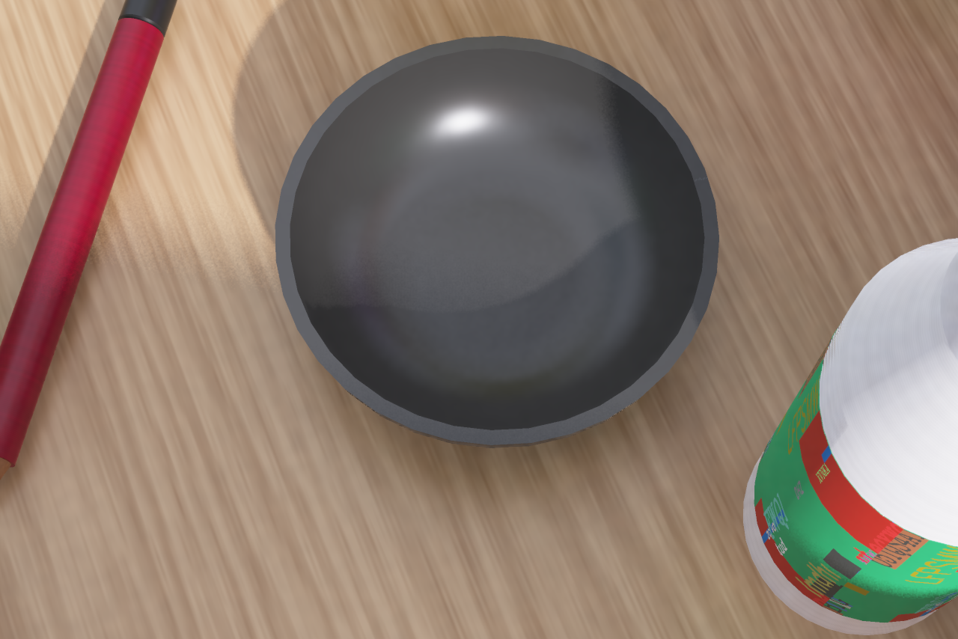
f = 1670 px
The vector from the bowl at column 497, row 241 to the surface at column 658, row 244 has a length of 3.5 cm.
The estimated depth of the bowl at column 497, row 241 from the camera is 36.2 cm.
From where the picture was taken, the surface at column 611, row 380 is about 34.2 cm away.
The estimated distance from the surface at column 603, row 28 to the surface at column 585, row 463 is 10.4 cm.
